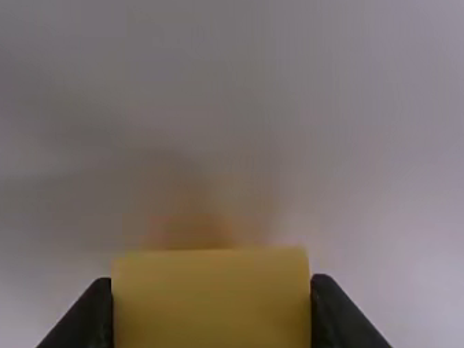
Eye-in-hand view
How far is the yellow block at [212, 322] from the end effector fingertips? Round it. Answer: 1 centimetre
